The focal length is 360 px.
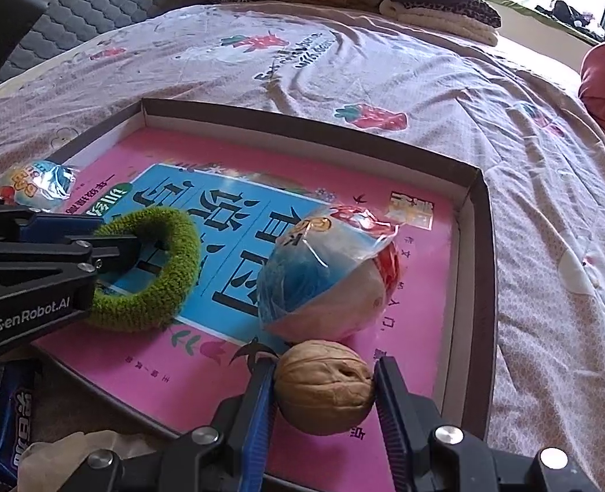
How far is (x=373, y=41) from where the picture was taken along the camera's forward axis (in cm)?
55.4

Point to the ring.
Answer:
(157, 270)

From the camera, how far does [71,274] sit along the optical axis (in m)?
0.10

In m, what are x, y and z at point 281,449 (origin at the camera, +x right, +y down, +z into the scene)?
(-0.009, 0.076, 0.117)

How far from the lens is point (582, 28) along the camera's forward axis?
1.69m

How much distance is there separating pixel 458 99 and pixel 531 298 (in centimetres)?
31.1

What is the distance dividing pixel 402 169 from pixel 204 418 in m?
0.21

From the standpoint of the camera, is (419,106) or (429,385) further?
(419,106)

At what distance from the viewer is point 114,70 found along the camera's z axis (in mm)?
427

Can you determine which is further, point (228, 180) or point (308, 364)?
point (228, 180)

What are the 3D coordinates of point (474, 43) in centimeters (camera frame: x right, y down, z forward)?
(49.1, -61.7, 84.2)

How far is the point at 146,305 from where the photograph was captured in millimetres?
142

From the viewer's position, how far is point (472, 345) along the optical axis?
140 mm

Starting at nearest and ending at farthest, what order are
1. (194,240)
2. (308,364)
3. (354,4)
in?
(308,364), (194,240), (354,4)

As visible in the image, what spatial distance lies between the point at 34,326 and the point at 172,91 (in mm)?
346

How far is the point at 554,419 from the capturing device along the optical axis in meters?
0.12

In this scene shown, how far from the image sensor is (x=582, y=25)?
5.548 feet

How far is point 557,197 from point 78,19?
1035 millimetres

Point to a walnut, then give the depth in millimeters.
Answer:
[323,386], 99 millimeters
